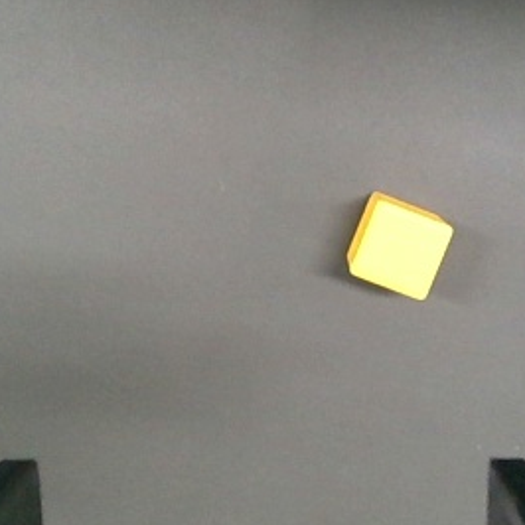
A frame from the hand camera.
Can the hand, opened 10 centimeters, get around the yellow block? True or false? true
